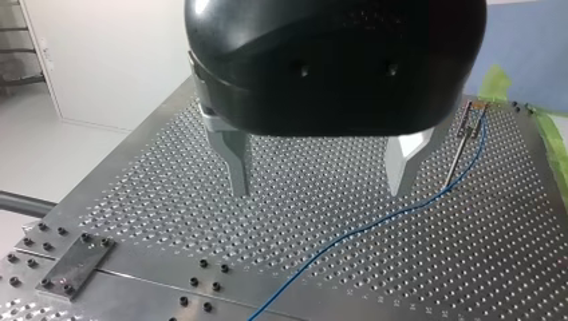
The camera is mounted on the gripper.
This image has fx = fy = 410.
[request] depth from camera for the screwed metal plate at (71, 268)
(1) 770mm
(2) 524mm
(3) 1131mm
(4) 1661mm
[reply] (2)
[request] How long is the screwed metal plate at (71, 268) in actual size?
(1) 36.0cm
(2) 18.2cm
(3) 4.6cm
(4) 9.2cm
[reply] (4)
